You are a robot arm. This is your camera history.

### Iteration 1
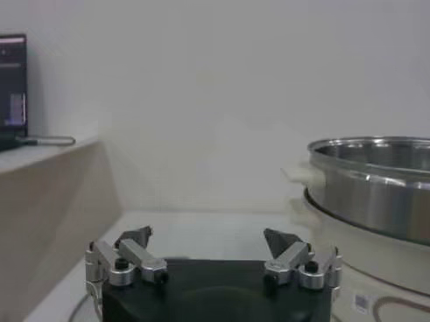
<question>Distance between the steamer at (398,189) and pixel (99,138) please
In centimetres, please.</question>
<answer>distance from the steamer at (398,189) to pixel (99,138) is roughly 66.0cm</answer>
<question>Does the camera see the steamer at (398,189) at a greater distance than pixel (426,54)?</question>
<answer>No</answer>
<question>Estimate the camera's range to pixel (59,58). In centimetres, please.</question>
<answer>Pixel (59,58) sits 70.7cm from the camera.</answer>
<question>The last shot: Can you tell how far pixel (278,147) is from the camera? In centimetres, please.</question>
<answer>The estimated depth of pixel (278,147) from the camera is 71.2cm.</answer>

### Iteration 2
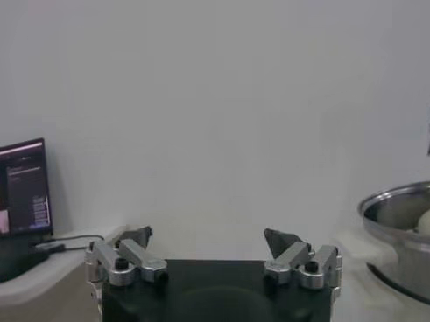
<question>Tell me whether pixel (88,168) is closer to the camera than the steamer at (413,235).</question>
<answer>No</answer>
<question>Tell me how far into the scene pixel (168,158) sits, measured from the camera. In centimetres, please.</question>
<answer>Pixel (168,158) has a depth from the camera of 70.0cm.</answer>
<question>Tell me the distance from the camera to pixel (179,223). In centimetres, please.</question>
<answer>The distance between the lens and pixel (179,223) is 70.5cm.</answer>

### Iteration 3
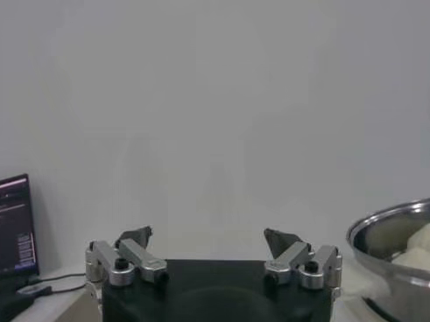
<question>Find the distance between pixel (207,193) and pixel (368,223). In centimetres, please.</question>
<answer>A string stretched from pixel (207,193) to pixel (368,223) would measure 33.4cm.</answer>
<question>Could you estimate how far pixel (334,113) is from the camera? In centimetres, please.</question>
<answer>The distance from the camera to pixel (334,113) is 65.6cm.</answer>
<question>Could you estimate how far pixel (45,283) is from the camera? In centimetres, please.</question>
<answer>From the lens, pixel (45,283) is about 57.1cm away.</answer>

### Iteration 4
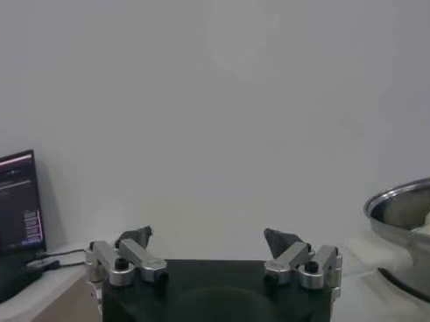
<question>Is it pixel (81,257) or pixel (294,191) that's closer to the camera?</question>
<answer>Depth-wise, of pixel (81,257) and pixel (294,191), the nearer is pixel (81,257).</answer>
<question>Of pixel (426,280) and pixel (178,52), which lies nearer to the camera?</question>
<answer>Looking at pixel (426,280) and pixel (178,52), the camera sits closer to pixel (426,280).</answer>
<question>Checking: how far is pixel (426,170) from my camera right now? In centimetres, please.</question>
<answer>Pixel (426,170) has a depth from the camera of 62.0cm.</answer>
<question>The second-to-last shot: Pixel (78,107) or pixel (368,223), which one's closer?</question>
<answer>Weighing pixel (368,223) against pixel (78,107) for camera distance, the nearer is pixel (368,223).</answer>

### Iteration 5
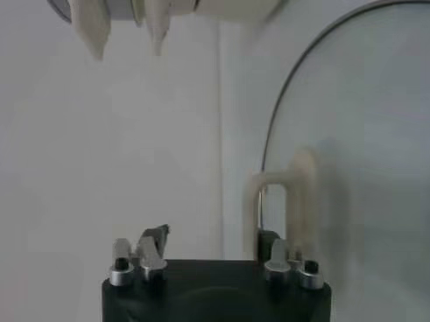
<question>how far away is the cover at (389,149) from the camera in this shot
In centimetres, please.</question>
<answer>The distance from the camera to the cover at (389,149) is 17.5cm.</answer>

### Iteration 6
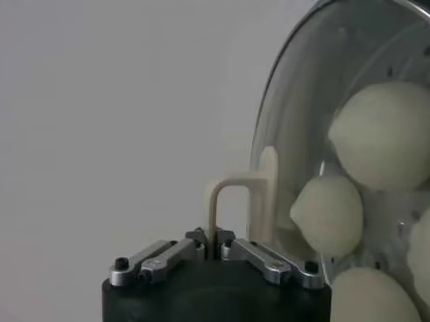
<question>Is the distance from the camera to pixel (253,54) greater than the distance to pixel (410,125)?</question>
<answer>Yes</answer>
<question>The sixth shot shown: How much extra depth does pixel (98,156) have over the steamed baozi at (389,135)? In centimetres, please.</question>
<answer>Along the optical axis, pixel (98,156) is offset behind the steamed baozi at (389,135) by 28.0cm.</answer>
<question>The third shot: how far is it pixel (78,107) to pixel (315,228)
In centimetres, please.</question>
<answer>Straight-line distance, pixel (78,107) to pixel (315,228): 63.8cm.</answer>
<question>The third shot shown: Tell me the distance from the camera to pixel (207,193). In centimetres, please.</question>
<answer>Looking through the camera, pixel (207,193) is about 68.1cm away.</answer>
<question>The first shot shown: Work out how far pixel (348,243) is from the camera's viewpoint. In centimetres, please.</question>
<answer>The depth of pixel (348,243) is 35.7cm.</answer>
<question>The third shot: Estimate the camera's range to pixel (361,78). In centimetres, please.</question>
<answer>The range from the camera to pixel (361,78) is 65.0cm.</answer>
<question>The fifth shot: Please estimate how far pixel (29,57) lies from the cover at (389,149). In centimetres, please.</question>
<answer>Taking depth into account, pixel (29,57) and the cover at (389,149) are 58.8cm apart.</answer>
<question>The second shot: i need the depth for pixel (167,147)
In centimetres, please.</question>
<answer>Looking through the camera, pixel (167,147) is about 69.9cm away.</answer>
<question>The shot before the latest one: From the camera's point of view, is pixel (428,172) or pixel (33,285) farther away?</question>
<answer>Looking at pixel (33,285) and pixel (428,172), the one further back is pixel (33,285).</answer>
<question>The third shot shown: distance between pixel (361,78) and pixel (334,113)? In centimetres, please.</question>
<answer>The distance of pixel (361,78) from pixel (334,113) is about 9.4cm.</answer>
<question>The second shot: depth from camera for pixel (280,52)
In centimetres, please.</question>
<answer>Pixel (280,52) is at a depth of 65.7cm.</answer>
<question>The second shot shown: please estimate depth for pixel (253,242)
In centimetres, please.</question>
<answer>The camera's distance to pixel (253,242) comes out to 68.9cm.</answer>
